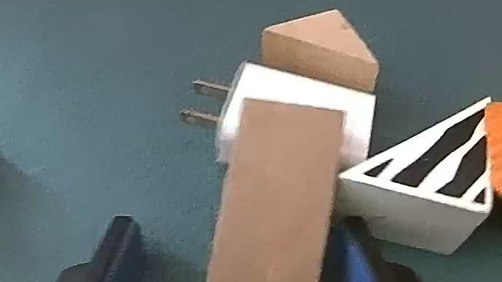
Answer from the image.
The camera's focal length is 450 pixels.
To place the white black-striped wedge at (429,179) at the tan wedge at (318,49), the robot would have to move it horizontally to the left in the image.
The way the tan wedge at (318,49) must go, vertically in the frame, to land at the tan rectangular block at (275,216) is down.
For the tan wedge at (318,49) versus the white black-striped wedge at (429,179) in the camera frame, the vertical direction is up.
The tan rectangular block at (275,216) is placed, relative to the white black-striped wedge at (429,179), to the left in this shot.
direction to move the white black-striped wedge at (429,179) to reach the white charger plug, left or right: left
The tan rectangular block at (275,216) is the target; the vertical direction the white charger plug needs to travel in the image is down.
